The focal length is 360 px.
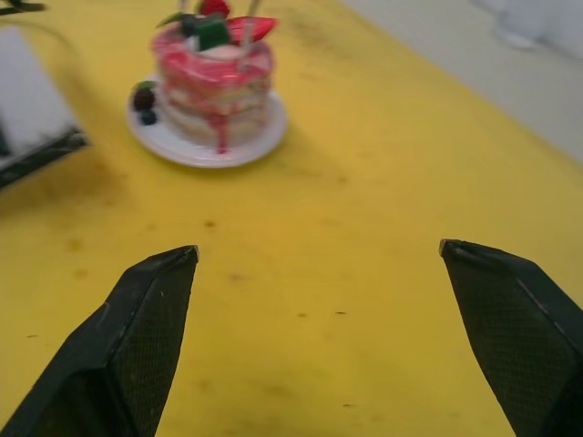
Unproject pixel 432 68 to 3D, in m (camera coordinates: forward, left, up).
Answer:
(0.403, -0.165, 0.174)

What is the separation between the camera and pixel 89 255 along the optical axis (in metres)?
0.209

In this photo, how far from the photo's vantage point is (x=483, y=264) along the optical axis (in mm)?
82

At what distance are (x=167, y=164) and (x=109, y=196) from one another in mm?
46

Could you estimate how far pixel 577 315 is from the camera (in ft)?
0.203

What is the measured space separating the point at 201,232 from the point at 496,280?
0.610ft

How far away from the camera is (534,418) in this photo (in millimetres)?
66

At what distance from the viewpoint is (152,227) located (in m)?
0.227

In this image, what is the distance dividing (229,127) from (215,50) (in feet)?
0.160

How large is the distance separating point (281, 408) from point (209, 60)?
0.203 m

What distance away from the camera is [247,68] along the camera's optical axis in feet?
0.739

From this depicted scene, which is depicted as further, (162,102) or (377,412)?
(162,102)

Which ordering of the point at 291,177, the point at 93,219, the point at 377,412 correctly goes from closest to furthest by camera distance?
the point at 377,412
the point at 93,219
the point at 291,177

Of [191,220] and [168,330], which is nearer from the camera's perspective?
[168,330]

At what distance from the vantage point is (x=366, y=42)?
0.408 metres

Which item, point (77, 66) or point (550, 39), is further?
point (550, 39)

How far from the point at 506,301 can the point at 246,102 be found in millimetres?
201

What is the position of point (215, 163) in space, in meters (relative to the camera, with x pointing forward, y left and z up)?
(0.250, 0.052, 0.040)

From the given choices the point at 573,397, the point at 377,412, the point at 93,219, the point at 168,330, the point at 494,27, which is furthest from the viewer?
the point at 494,27

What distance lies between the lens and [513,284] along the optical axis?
7.1 cm

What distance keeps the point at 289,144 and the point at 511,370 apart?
0.243m

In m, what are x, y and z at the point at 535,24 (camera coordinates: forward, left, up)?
(0.501, -0.355, 0.283)

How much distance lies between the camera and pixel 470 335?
0.291 ft
